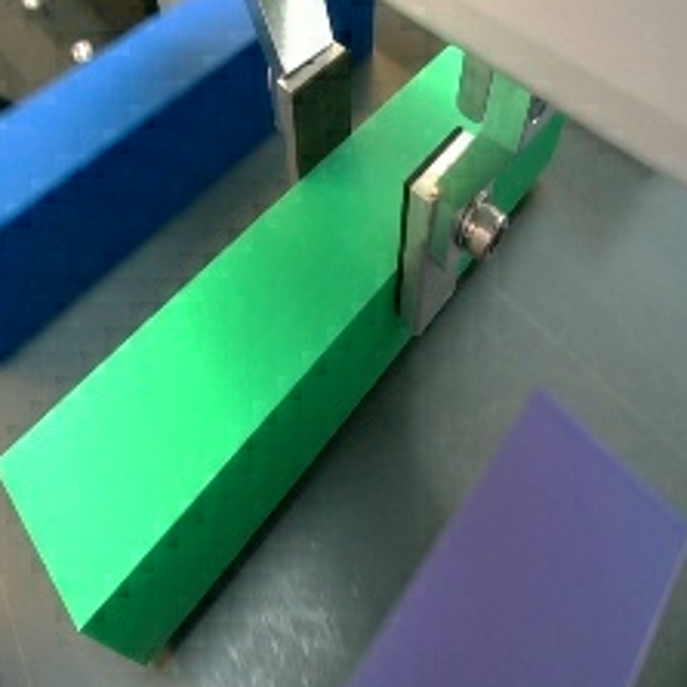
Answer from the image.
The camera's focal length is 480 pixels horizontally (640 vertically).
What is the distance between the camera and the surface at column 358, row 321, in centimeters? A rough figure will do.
14 centimeters.
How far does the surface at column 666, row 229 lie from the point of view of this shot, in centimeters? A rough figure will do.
20 centimeters.
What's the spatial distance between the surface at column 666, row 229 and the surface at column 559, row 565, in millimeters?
169 millimeters.
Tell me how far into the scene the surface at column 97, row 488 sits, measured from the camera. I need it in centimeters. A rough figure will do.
11 centimeters.
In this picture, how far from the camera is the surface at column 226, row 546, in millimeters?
135 millimeters.
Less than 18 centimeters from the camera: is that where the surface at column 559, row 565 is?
Yes.
